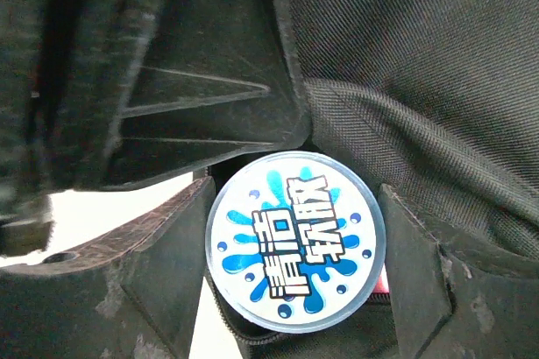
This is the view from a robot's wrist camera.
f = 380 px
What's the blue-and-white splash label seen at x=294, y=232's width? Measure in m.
0.061
